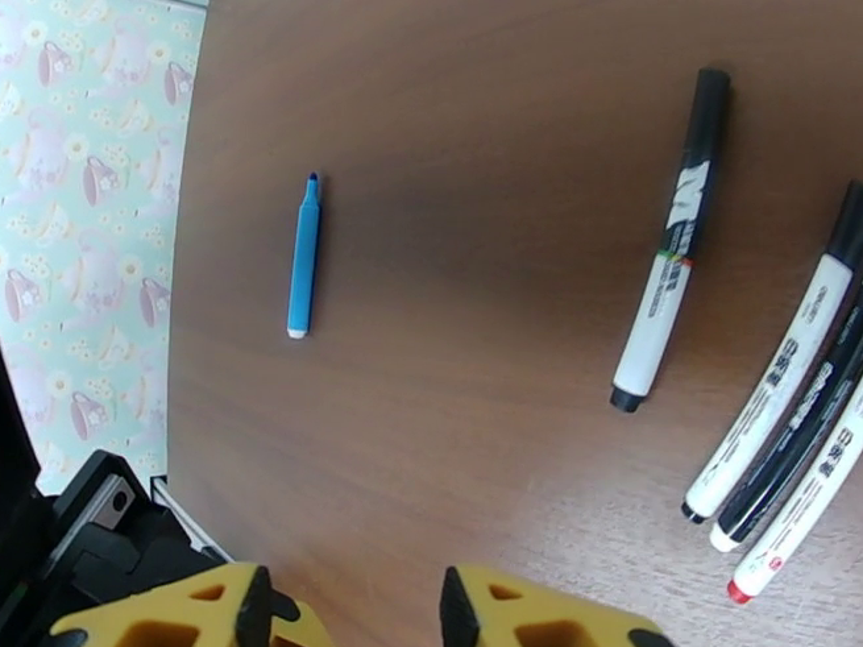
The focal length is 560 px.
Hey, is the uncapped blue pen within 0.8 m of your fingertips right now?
Yep

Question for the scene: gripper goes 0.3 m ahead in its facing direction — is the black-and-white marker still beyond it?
Nope

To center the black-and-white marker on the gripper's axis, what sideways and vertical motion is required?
0.113 m to the right; 0.016 m up

